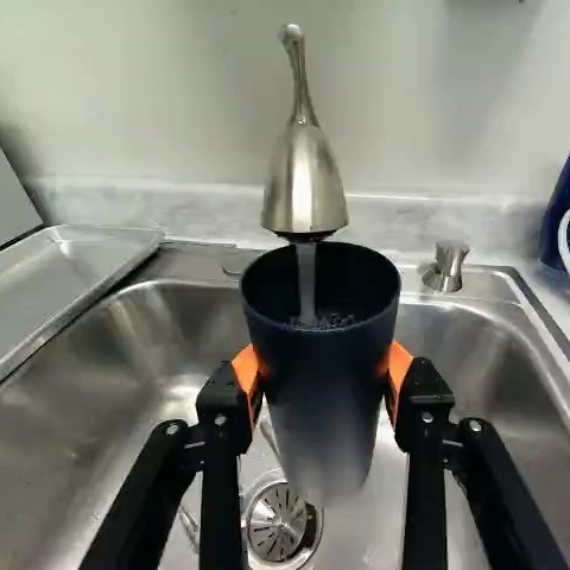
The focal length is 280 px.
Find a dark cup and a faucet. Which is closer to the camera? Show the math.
Dark cup: pixel (322, 374), depth ~ 12.1 cm
Faucet: pixel (443, 276), depth ~ 38.6 cm
Compare the depths: 12.1 < 38.6
Closer: dark cup
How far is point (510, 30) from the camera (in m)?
0.313
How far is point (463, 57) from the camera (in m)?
0.334
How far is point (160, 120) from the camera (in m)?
0.420
